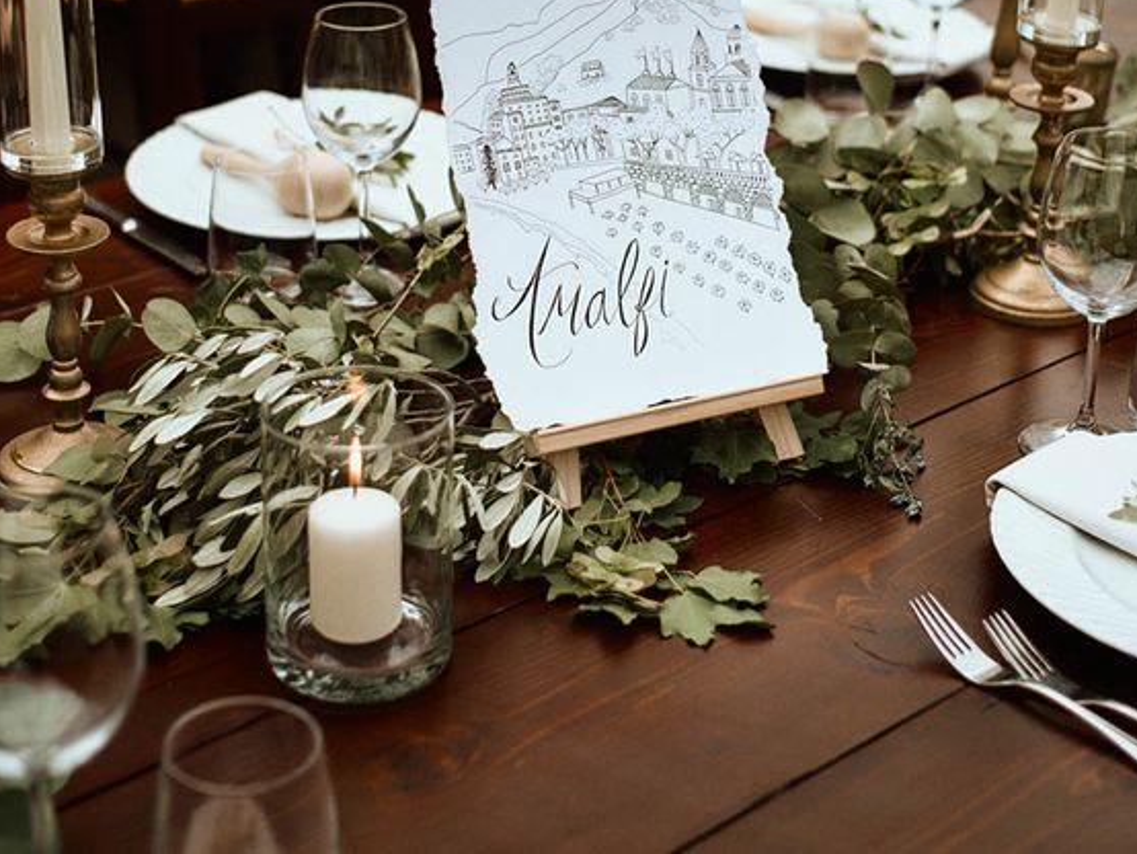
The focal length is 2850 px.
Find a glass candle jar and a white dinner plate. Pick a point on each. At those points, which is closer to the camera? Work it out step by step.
Glass candle jar: at (358, 534), depth ≈ 139.9 cm
White dinner plate: at (189, 179), depth ≈ 198.6 cm
Compare the depths: 139.9 < 198.6
Closer to the camera: glass candle jar
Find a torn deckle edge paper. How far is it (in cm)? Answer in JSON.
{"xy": [614, 169], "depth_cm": 163.1}
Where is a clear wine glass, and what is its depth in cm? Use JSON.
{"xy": [1103, 241], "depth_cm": 161.5}
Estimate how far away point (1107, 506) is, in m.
1.542
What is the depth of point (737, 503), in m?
1.593
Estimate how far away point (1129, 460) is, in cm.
158.5
